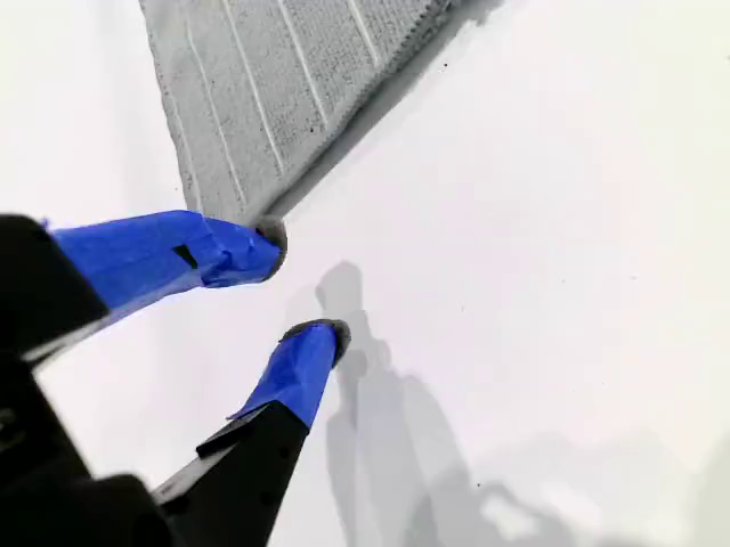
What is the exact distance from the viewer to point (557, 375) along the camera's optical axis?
4.39 inches

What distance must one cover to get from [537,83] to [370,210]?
0.057 meters

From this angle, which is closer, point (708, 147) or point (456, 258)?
point (708, 147)

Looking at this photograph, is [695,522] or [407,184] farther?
[407,184]

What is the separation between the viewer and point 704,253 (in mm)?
93

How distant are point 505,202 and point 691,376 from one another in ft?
0.171

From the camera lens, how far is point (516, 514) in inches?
4.56

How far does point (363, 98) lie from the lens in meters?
0.154

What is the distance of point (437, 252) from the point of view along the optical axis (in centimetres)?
13.5

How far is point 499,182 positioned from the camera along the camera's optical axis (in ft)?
0.404

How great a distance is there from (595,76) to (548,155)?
0.059 feet

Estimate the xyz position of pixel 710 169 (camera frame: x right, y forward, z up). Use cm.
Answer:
(6.2, 9.4, 1.9)

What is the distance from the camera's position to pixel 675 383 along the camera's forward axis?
9.6cm

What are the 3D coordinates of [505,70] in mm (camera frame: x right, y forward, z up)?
(33, 124, 48)

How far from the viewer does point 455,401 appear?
0.422ft

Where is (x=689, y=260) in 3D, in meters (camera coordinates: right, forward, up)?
(0.059, 0.095, 0.002)

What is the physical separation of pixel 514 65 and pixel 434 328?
0.220 feet

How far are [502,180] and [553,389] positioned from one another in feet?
0.161

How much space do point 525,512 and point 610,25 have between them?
0.106m

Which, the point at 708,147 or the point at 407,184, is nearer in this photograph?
the point at 708,147

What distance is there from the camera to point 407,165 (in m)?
0.144
